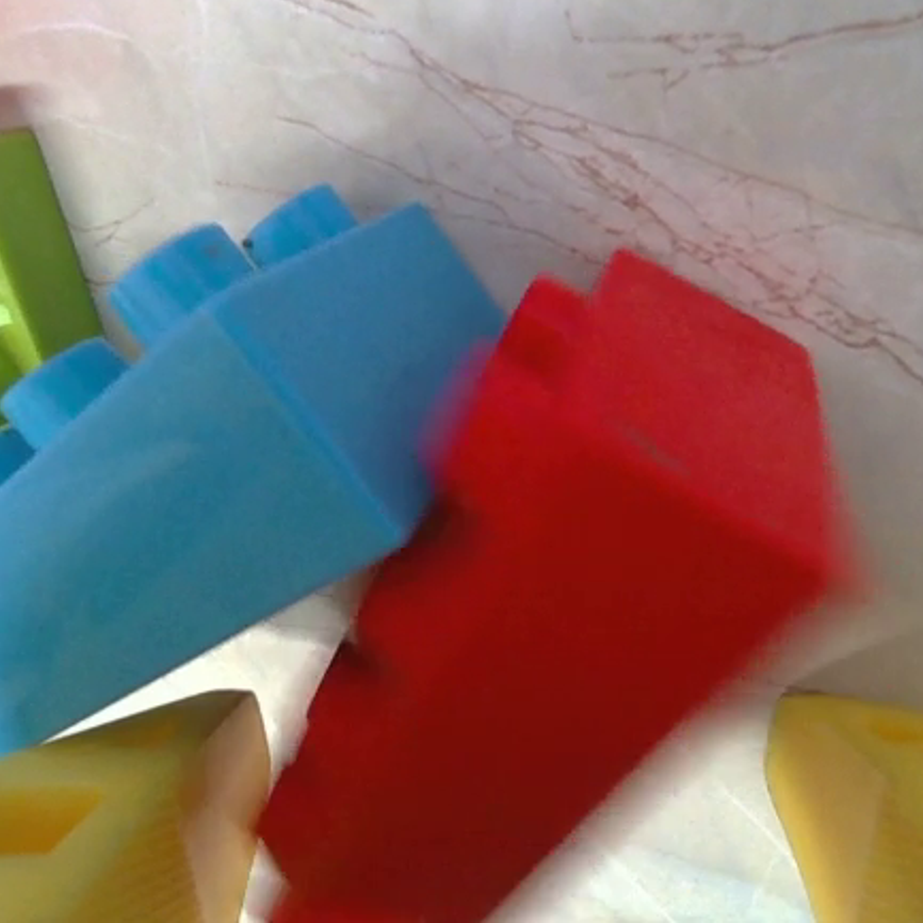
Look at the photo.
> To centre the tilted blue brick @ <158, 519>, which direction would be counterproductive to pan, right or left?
right
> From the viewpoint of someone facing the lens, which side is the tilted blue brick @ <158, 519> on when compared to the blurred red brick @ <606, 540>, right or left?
right
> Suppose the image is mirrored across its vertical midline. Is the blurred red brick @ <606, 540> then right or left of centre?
left
